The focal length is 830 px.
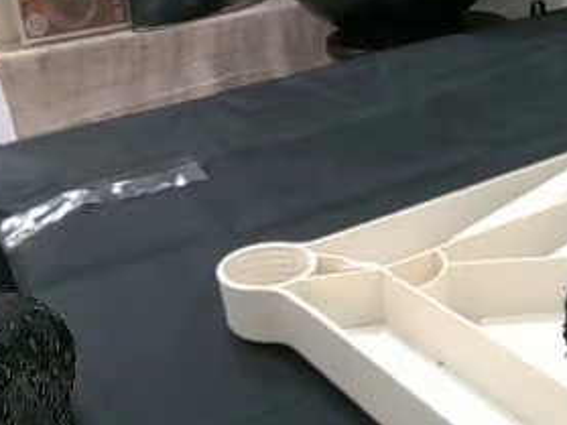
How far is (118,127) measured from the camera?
2.836ft

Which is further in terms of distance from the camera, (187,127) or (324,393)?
(187,127)

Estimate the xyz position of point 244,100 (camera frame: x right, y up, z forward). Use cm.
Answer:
(-4.2, 12.1, 90.8)

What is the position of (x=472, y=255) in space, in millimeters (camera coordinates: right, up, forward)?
(106, -24, 469)

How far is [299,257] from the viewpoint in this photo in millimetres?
476

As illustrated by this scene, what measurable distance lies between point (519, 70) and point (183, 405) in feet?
1.980

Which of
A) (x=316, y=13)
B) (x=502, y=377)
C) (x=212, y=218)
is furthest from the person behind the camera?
(x=316, y=13)

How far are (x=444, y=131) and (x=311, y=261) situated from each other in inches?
12.09

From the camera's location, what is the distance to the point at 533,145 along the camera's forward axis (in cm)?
67.1

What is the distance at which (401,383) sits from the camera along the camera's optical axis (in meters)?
0.345

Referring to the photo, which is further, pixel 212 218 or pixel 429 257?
pixel 212 218

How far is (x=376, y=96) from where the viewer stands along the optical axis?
33.42 inches

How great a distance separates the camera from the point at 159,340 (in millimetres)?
470

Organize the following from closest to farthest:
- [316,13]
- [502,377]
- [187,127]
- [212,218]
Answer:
[502,377] → [212,218] → [187,127] → [316,13]

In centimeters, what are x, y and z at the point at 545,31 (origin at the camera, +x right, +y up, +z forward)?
(31.4, 21.6, 100.7)

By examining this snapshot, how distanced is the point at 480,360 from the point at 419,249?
127 mm

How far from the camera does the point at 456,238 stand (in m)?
0.470

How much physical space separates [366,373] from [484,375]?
0.178 feet

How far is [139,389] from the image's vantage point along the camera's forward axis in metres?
0.430

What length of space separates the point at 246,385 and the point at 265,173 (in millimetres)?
290

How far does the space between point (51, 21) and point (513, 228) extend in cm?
108.8

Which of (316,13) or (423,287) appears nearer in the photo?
(423,287)

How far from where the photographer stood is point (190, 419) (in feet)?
1.319
